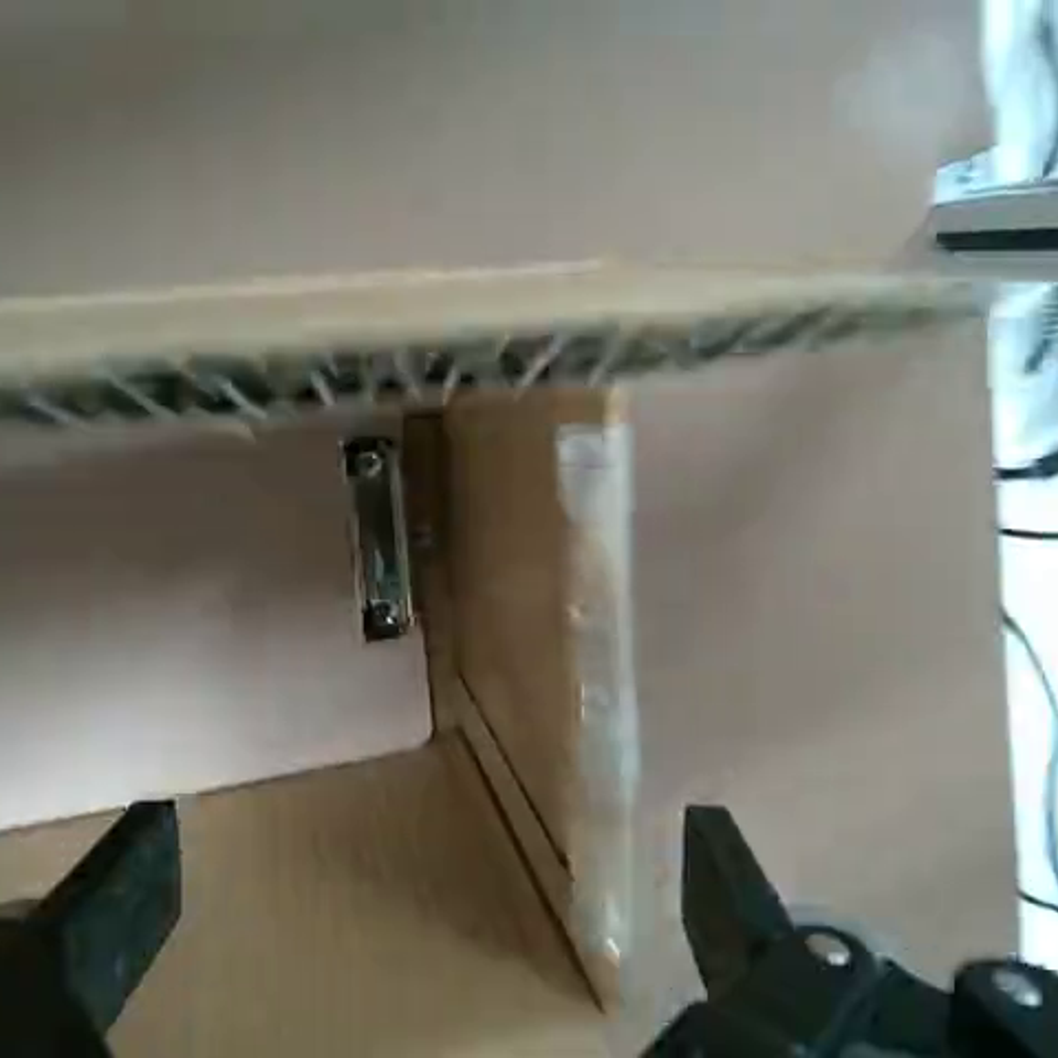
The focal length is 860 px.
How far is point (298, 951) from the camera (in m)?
0.320
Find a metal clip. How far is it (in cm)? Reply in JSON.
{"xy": [369, 457], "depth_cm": 39.9}
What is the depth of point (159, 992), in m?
0.305
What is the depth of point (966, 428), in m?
0.484
